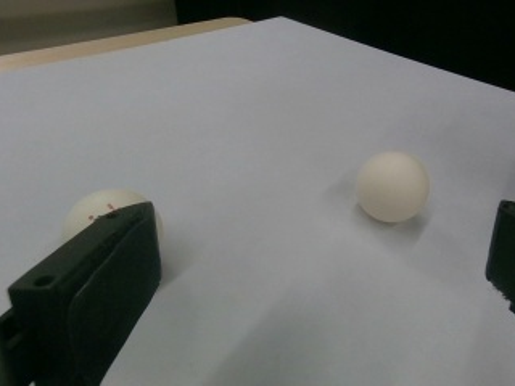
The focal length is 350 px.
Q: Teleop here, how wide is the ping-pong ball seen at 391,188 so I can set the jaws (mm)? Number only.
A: 38
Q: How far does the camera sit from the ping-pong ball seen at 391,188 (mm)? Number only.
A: 181
